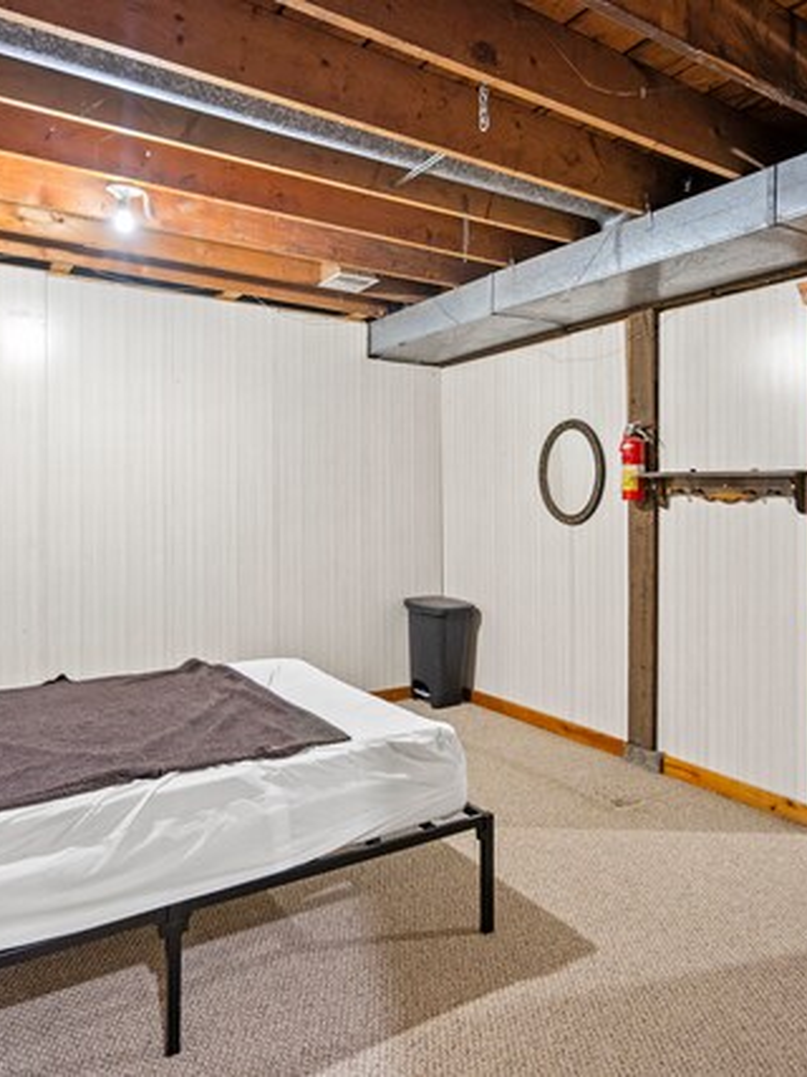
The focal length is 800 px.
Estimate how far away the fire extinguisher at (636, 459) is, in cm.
401.6
